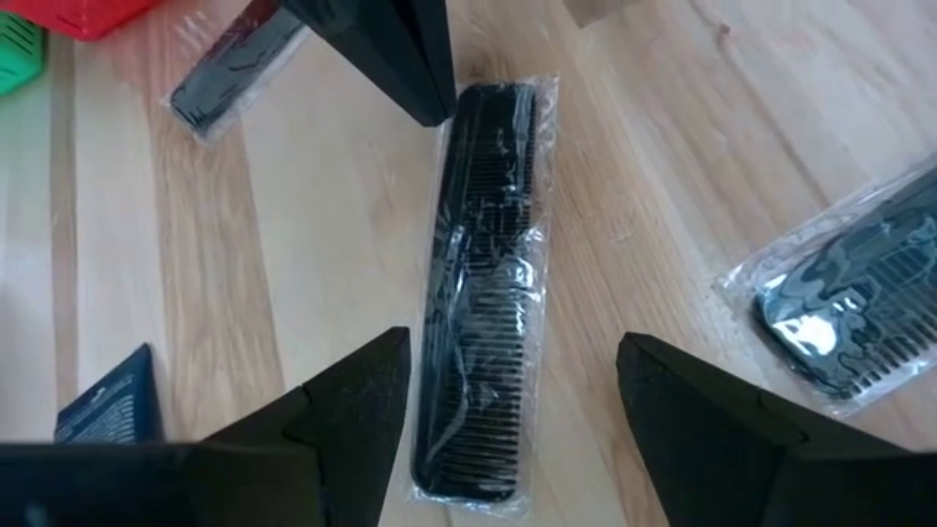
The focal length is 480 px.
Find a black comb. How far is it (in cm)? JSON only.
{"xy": [466, 463], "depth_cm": 12.9}
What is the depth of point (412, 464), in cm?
13.3
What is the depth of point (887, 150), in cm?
11.8
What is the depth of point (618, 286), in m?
0.13
